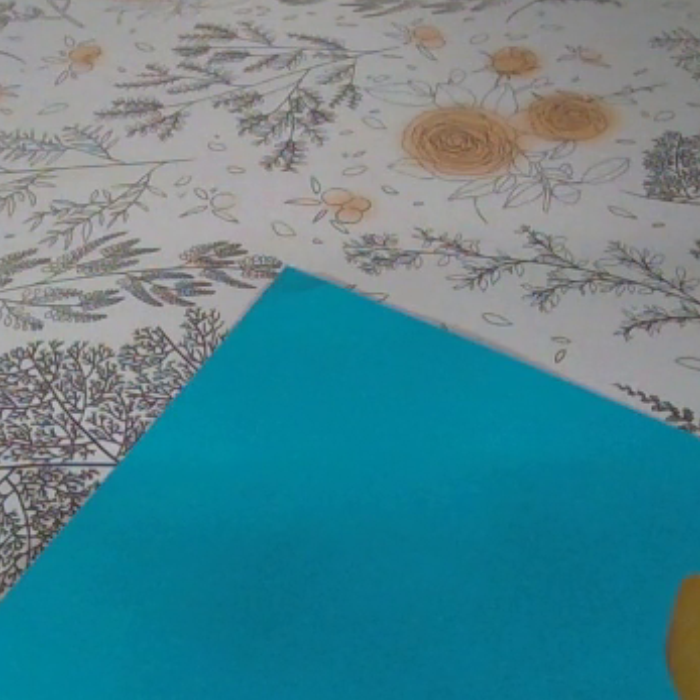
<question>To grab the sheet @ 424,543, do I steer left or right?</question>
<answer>right</answer>
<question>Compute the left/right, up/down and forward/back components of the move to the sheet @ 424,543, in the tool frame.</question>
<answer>right 35 millimeters, then down 50 millimeters, then forward 70 millimeters</answer>
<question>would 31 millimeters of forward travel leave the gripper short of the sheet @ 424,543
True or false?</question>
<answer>true</answer>
